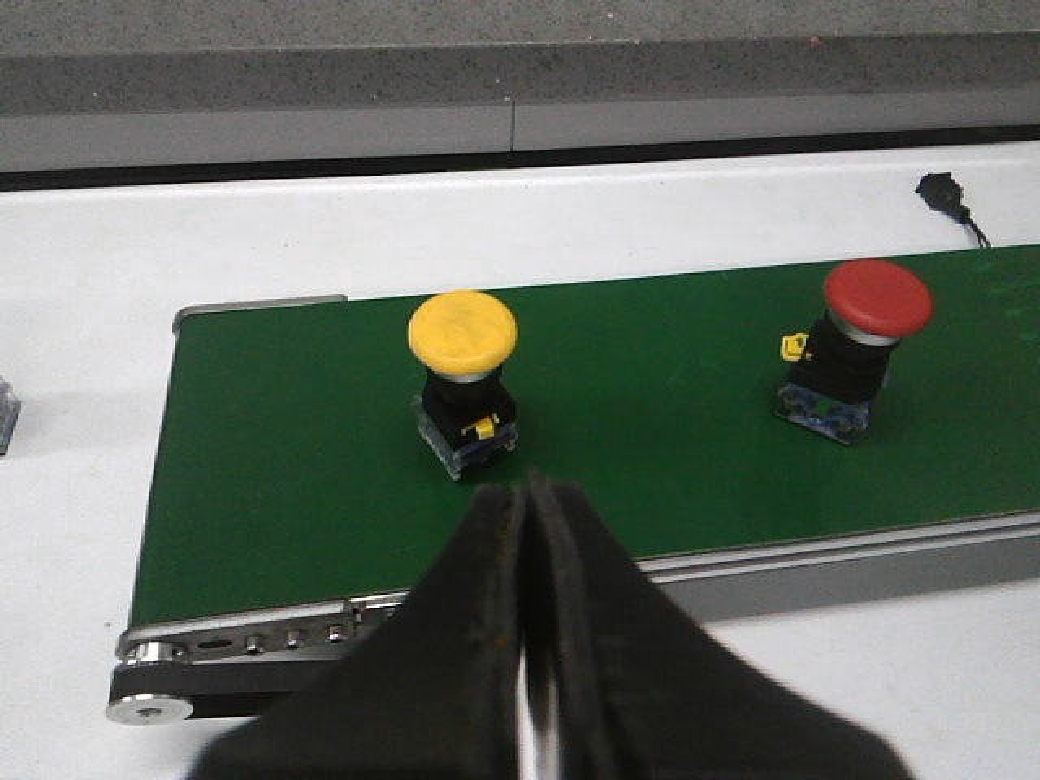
Measuring horizontal pixel position from the image's left edge, is the red button at (871, 293) nearer to that edge than the yellow cap at (463, 329)? No
If a detector's box slid from the yellow cap at (463, 329) onto the red button at (871, 293) by mistake, did it slide left or right? Right
